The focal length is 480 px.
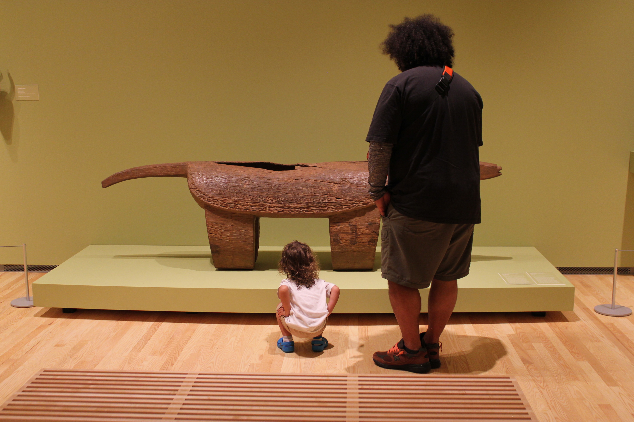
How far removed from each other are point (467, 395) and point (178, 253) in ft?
8.03

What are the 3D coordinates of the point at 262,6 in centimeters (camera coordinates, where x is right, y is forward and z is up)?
(-40, 359, 152)

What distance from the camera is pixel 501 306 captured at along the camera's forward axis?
2.91 m

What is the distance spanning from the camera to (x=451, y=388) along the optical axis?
1.97 m

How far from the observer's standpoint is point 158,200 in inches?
154

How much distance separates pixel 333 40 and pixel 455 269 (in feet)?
7.02

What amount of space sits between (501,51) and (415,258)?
2.24 meters

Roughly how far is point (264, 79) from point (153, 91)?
862 millimetres

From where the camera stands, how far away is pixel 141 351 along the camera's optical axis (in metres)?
2.58

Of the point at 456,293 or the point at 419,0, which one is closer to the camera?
the point at 456,293

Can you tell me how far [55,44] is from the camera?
3.66 m

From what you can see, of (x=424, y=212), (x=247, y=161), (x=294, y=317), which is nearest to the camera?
(x=424, y=212)

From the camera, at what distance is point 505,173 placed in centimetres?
376

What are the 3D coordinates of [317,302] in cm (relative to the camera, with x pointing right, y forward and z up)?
(0, 244, -46)

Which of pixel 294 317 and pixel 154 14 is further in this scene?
pixel 154 14

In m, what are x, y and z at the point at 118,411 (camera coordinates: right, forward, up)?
(-0.75, 1.82, -0.76)

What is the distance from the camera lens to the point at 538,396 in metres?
2.14

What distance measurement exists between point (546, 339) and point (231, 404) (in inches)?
71.7

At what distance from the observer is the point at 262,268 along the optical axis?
325 cm

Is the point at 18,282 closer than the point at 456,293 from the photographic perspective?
No

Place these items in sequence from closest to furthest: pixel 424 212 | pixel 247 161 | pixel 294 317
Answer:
1. pixel 424 212
2. pixel 294 317
3. pixel 247 161

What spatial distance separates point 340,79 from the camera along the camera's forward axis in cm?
366

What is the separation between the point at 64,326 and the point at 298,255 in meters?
1.58
